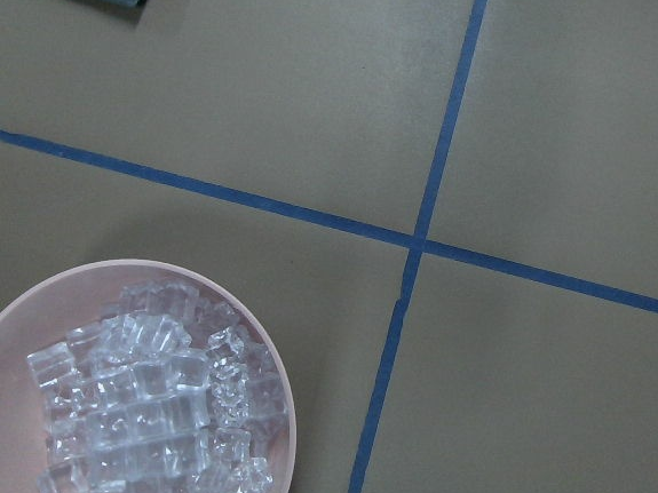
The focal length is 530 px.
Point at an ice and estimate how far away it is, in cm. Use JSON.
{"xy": [52, 362], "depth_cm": 34.8}
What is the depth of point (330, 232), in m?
0.408
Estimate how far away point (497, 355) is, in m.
0.395
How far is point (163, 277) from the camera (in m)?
0.333
